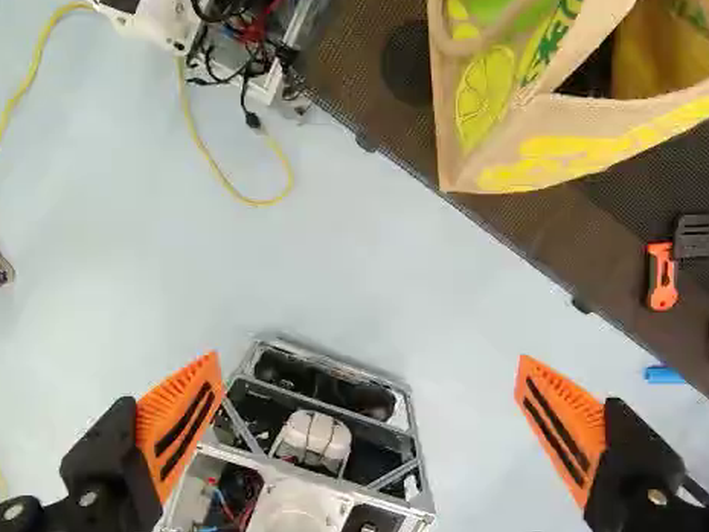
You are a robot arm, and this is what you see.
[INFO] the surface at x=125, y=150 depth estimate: 1132 mm
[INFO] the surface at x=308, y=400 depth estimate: 940 mm
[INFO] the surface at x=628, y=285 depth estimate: 527 mm
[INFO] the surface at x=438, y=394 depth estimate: 1313 mm
